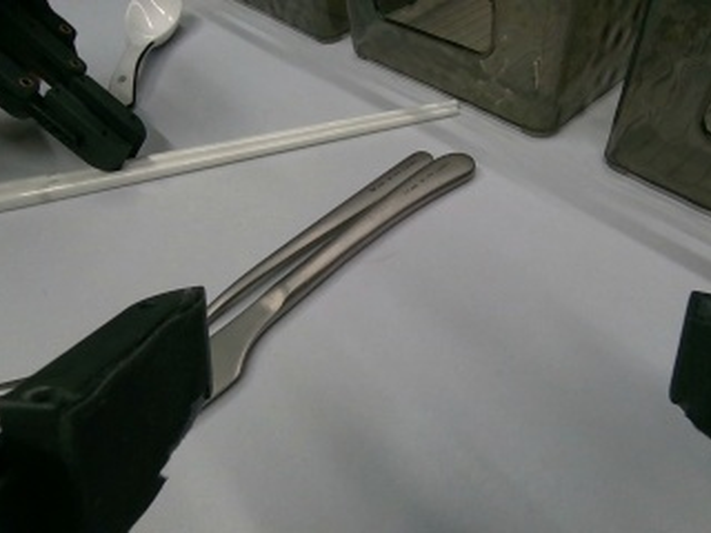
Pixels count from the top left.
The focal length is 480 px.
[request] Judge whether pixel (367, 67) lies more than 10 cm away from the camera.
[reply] yes
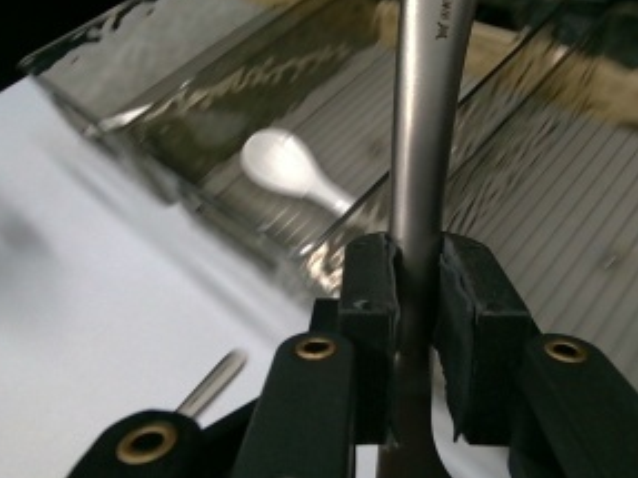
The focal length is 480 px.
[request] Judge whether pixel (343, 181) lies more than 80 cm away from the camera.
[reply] no
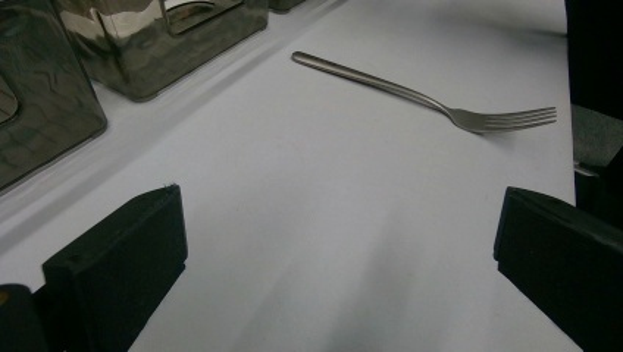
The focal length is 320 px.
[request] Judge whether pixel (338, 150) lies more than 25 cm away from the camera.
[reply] no
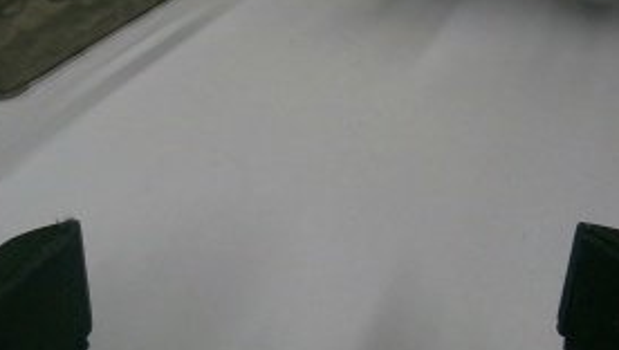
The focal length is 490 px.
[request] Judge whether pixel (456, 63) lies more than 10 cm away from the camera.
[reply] yes
